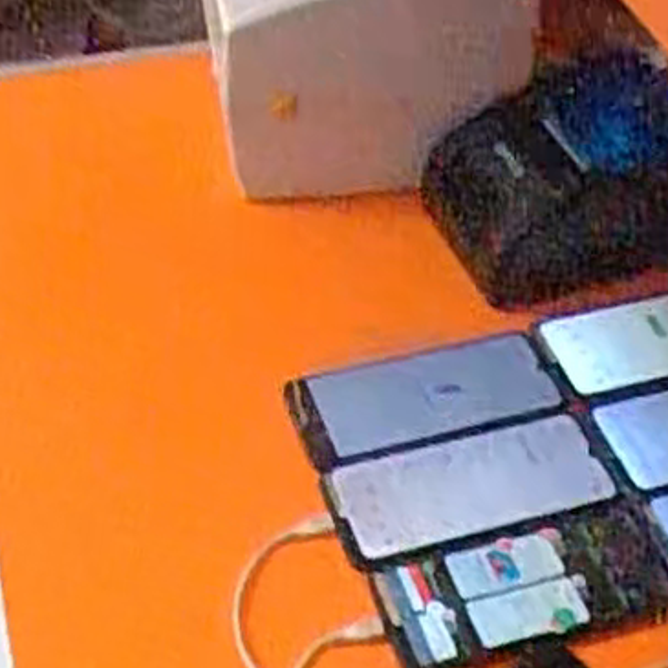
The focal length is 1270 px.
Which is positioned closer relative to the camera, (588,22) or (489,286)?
(588,22)

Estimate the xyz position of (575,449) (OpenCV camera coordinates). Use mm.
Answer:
(145, 69, 752)

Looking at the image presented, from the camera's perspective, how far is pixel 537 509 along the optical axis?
0.724m

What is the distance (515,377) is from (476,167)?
177 mm

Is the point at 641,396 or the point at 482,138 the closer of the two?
the point at 641,396

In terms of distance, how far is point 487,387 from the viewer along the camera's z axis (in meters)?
0.785

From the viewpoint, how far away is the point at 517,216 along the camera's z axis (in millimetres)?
920

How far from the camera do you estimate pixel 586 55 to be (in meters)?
0.788

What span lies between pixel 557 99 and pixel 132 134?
1.624 ft

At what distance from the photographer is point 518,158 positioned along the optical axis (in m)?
0.883

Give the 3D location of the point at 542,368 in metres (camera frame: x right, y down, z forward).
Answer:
(0.133, 0.022, 0.801)

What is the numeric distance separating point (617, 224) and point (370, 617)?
0.374m

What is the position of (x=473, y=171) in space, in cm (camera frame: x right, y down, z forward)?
(9.9, -11.4, 90.3)

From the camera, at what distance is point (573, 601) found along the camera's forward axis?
2.196 ft

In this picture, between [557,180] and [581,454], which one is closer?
[581,454]

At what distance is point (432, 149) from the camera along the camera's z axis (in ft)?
2.998

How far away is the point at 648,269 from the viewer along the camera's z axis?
921 millimetres

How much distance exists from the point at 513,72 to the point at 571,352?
0.602 feet

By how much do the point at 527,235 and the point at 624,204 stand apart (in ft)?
0.259

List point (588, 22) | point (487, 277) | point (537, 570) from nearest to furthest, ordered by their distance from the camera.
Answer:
point (537, 570) < point (588, 22) < point (487, 277)

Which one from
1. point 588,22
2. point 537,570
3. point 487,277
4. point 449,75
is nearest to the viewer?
point 537,570

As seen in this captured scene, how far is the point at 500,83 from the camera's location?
2.767 ft

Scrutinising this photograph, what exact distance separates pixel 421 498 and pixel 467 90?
29.6 centimetres
